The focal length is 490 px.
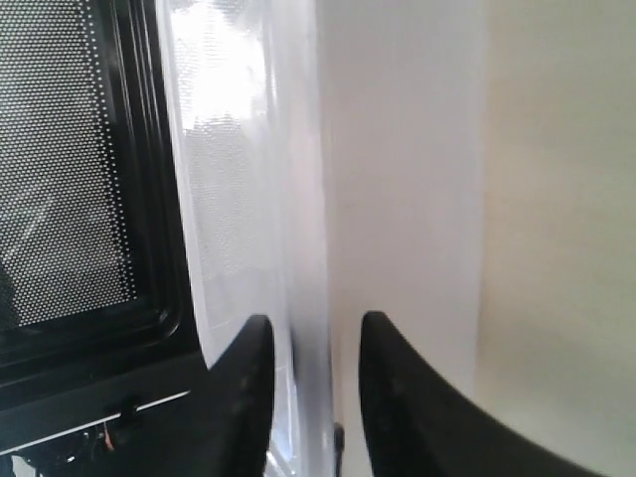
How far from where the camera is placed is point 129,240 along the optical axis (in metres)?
0.31

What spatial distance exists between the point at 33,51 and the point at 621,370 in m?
0.30

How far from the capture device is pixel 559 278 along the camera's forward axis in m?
0.13

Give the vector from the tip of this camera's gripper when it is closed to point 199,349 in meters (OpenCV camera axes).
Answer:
(-0.077, 0.056, 0.207)

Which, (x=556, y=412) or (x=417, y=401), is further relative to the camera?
(x=556, y=412)

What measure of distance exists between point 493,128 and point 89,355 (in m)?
0.28

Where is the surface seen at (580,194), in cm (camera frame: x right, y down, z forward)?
(6.5, -0.6, 12.1)

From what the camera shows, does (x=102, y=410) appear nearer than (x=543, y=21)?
No

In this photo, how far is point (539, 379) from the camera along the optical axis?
0.14 metres

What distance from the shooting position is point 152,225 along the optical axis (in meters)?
0.30

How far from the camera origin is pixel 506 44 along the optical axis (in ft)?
0.43

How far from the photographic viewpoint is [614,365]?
0.391 ft

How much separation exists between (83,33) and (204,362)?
21.3cm

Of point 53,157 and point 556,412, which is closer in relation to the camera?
point 556,412

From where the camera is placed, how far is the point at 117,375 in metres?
0.31

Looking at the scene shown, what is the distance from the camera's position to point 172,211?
1.013ft

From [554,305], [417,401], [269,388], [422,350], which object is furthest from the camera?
[422,350]

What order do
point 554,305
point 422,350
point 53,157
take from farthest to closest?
point 53,157 > point 422,350 > point 554,305

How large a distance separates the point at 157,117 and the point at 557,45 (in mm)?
233

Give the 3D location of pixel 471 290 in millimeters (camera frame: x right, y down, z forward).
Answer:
(49, 23, 154)

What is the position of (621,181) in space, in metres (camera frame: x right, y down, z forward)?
(0.068, -0.008, 0.111)

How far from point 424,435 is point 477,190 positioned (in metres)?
0.09

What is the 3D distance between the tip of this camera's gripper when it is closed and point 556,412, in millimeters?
73

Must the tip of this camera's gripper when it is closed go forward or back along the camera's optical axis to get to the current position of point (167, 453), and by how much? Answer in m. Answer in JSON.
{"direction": "back", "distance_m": 0.057}

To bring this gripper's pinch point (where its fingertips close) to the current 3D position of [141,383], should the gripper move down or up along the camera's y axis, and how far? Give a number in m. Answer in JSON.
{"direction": "down", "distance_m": 0.075}

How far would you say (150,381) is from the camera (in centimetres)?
32.0
